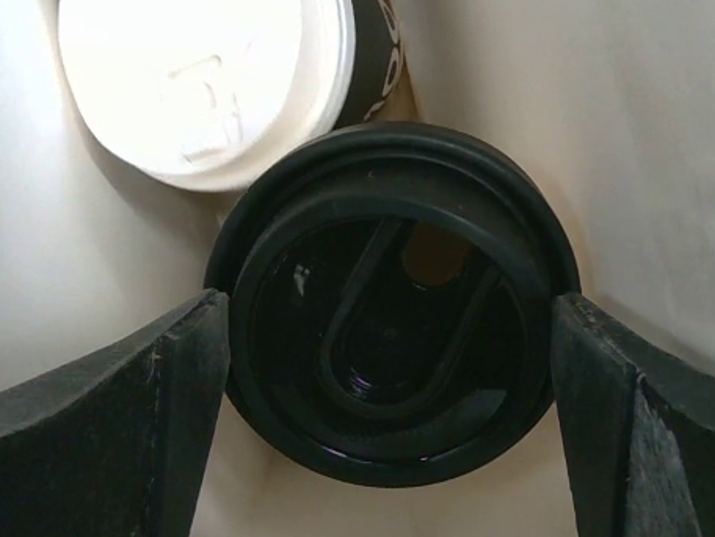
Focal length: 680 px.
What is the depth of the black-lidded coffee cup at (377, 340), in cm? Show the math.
Actual span ≈ 8.2 cm
Edge pixels: (344, 481), (429, 126)
Span in the image = √((429 - 344)² + (481 - 126)²) = 365 px
Distance from the camera = focal length × actual span / span in the image = 680 × 8.2 / 365 = 15.3 cm
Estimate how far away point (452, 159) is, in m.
0.145
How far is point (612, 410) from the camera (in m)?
0.103
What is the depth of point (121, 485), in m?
0.092
